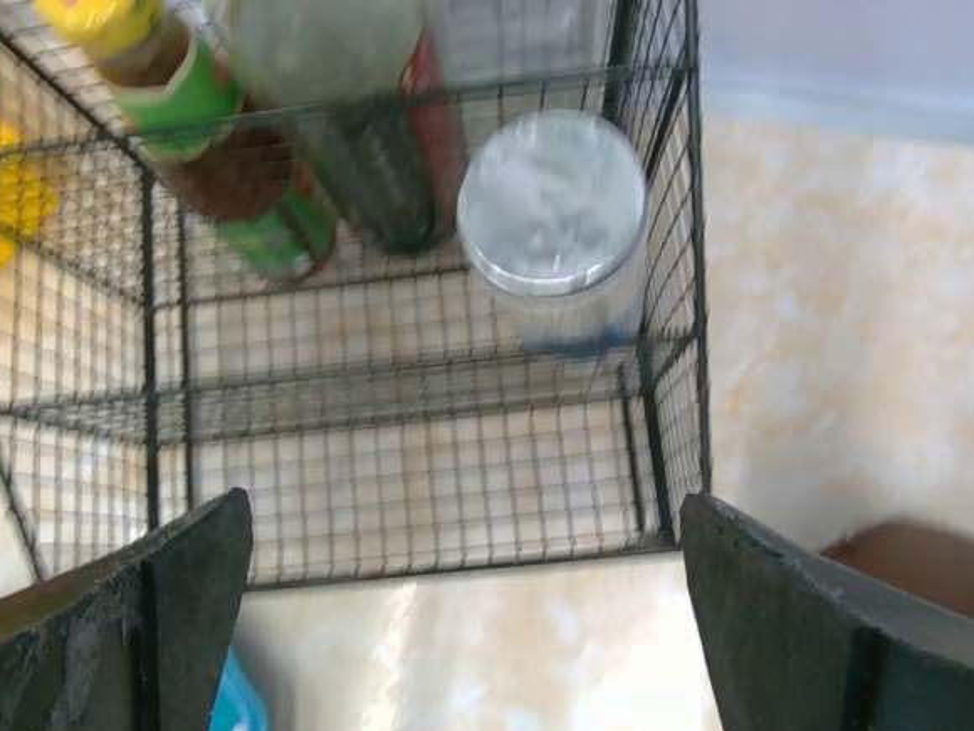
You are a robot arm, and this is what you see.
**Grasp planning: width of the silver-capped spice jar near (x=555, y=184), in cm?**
5.6

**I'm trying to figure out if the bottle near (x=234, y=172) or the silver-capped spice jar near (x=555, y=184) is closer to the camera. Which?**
silver-capped spice jar

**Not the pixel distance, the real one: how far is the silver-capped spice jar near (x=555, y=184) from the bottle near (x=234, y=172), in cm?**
12.7

